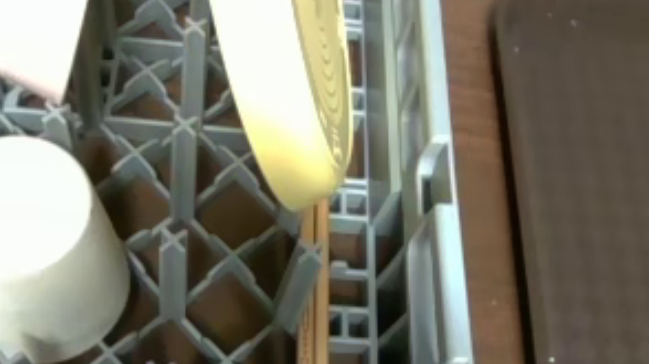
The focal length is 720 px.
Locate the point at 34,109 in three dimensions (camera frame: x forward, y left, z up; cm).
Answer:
(37.5, 15.5, 3.9)

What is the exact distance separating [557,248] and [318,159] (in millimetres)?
189

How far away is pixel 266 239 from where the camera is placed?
365mm

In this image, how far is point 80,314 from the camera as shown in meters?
0.283

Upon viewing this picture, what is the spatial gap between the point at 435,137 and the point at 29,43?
164 millimetres

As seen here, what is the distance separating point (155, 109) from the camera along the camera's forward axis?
39.4 centimetres

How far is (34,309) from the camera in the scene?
26.1 centimetres

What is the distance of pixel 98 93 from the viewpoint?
1.201 feet

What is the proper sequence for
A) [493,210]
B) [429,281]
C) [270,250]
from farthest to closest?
[493,210] > [270,250] > [429,281]

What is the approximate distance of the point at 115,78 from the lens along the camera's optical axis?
1.292 feet

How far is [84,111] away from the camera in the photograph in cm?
36.7

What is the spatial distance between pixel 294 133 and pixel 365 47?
0.603 feet

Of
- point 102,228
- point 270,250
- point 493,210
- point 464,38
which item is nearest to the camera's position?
point 102,228

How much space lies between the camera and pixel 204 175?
0.384 meters

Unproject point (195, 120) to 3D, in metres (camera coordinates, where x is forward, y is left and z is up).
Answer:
(0.371, 0.068, 0.032)

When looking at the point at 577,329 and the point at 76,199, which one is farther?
the point at 577,329

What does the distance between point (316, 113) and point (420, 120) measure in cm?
7.4

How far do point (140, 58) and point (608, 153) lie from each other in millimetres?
282

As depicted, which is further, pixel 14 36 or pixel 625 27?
pixel 625 27

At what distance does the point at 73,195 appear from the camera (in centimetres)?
25.6

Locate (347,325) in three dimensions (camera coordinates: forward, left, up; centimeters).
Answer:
(34.8, -1.1, -7.0)

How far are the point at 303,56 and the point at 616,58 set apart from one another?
0.307m
